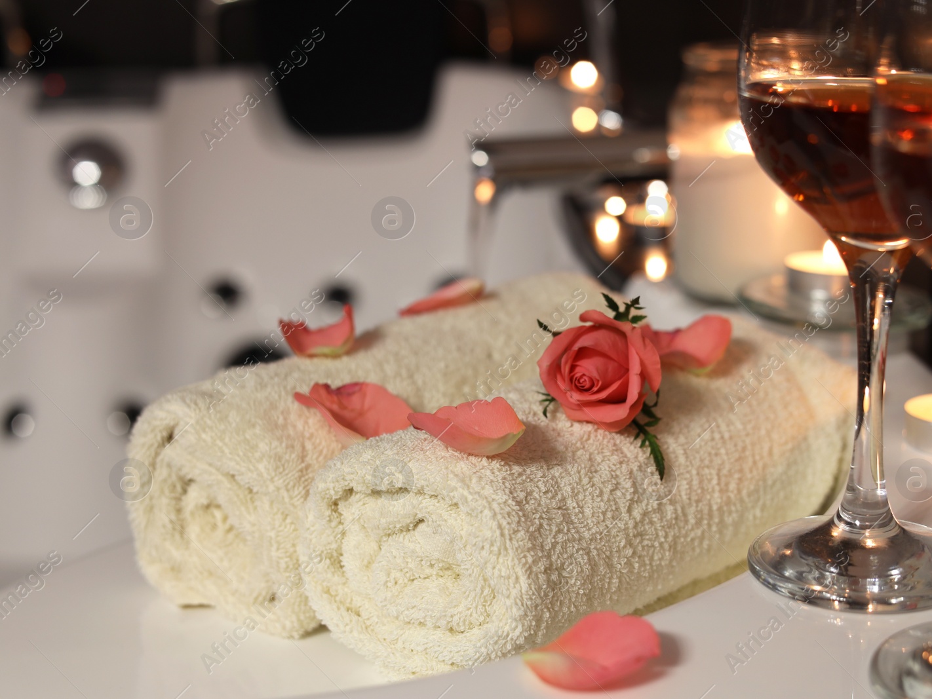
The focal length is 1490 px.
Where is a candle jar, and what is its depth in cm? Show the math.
Pixel: (725, 185)
Edges: (695, 45), (735, 301)
Span in pixels = √((735 - 695)² + (301 - 45)²) = 259 px
Physical span ≈ 13.4 cm
Depth = focal length · physical span / span in pixels = 1490 · 13.4 / 259 = 77.1 cm
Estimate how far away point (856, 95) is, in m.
0.443
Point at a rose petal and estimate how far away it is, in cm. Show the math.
Pixel: (596, 652)
Edges: (532, 670), (658, 634)
Span in pixels = √((658 - 532)² + (670 - 634)²) = 131 px
Physical span ≈ 3.7 cm
Depth = focal length · physical span / span in pixels = 1490 · 3.7 / 131 = 42.1 cm
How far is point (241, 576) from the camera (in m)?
0.517
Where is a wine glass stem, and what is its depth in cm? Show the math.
Pixel: (872, 384)
Edges: (865, 529), (875, 251)
Span in pixels = √((875 - 865)² + (529 - 251)²) = 278 px
Physical span ≈ 8.8 cm
Depth = focal length · physical span / span in pixels = 1490 · 8.8 / 278 = 47.2 cm
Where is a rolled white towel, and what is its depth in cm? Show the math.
Pixel: (569, 510)
Edges: (309, 597), (851, 417)
Span in pixels = √((851 - 309)² + (597 - 417)²) = 571 px
Physical span ≈ 17.9 cm
Depth = focal length · physical span / span in pixels = 1490 · 17.9 / 571 = 46.7 cm
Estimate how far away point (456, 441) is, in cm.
44.8
